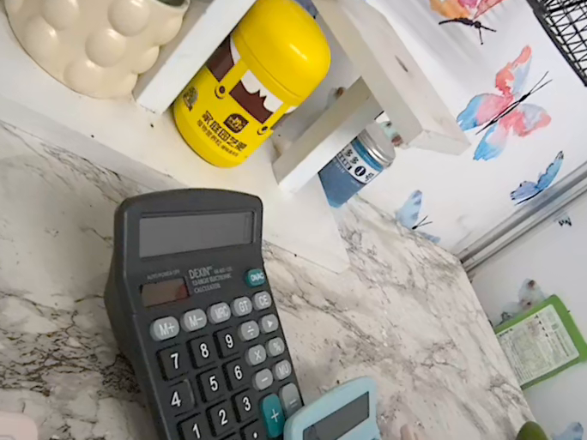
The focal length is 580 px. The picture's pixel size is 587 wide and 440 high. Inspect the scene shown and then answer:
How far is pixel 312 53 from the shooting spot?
0.434 m

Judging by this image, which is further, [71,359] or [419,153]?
[419,153]

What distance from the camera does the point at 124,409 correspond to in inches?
11.54

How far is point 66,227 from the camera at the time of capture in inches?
13.26

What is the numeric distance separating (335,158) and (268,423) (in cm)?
35.7

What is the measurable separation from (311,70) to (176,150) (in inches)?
4.54

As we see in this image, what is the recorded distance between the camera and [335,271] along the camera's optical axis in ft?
1.883

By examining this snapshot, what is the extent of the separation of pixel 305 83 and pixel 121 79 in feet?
0.434

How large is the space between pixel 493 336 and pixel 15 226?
72.0 cm

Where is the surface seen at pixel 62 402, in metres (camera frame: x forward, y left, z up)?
(0.269, 0.112, -0.084)

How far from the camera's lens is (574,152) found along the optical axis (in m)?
0.874

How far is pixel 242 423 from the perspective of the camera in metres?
0.306

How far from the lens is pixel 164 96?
0.448 meters

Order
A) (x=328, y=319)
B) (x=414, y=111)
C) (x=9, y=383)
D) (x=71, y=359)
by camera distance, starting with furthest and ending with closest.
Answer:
1. (x=328, y=319)
2. (x=414, y=111)
3. (x=71, y=359)
4. (x=9, y=383)

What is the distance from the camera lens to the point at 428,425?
53.7 cm

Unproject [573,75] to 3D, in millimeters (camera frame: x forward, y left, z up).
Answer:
(761, -350, 165)

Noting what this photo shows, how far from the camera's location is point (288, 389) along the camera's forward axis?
0.346 meters

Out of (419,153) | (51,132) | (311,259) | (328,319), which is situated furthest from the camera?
(419,153)

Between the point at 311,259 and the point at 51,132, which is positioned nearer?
the point at 51,132

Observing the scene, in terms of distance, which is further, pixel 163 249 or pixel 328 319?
pixel 328 319

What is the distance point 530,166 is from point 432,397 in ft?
1.400

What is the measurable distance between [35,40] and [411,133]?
257 mm

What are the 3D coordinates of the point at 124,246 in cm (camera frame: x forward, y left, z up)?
(27.1, 8.0, -1.3)
